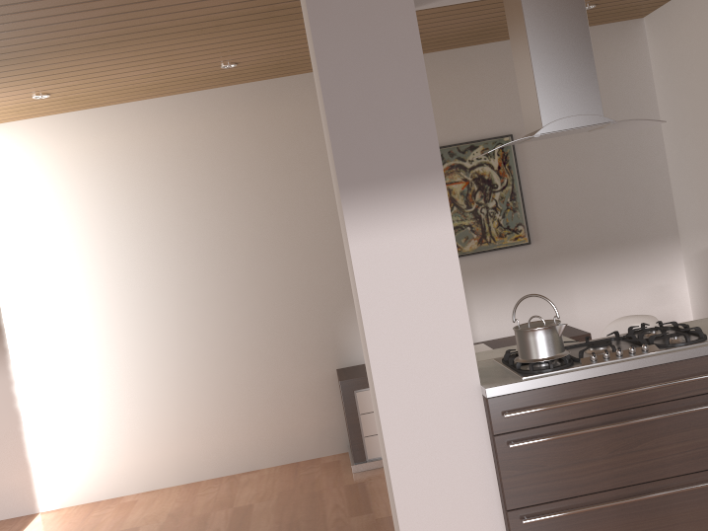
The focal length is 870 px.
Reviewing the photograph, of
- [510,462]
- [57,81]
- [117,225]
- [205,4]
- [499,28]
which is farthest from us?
[117,225]

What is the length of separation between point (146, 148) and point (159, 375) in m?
1.59

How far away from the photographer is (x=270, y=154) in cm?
616

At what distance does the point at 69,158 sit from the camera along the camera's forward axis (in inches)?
239

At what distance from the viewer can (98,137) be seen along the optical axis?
20.0 ft

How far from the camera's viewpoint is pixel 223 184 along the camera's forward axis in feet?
20.2

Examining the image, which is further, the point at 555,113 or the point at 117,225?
the point at 117,225

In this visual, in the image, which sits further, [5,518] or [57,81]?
[5,518]

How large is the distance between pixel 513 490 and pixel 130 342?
11.8 feet

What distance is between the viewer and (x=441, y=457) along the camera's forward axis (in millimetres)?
3327

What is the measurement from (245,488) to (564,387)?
3.15 meters

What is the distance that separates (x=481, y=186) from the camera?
6.25 metres

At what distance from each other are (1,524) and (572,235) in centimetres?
446

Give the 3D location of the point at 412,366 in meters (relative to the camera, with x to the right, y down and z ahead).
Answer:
(0.22, 0.38, 3.31)

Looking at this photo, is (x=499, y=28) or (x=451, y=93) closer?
(x=499, y=28)

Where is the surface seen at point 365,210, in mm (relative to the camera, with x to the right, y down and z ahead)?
(43, -205, 3274)

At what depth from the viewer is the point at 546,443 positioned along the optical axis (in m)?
3.27

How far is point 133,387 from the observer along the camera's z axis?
616 cm

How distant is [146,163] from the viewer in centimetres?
611

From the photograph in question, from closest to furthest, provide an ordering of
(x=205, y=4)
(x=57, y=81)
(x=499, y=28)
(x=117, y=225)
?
(x=205, y=4), (x=57, y=81), (x=499, y=28), (x=117, y=225)

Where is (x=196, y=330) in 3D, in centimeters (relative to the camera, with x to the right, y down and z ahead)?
(-110, 45, 617)

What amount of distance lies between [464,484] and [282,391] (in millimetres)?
3039

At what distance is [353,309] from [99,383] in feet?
6.07
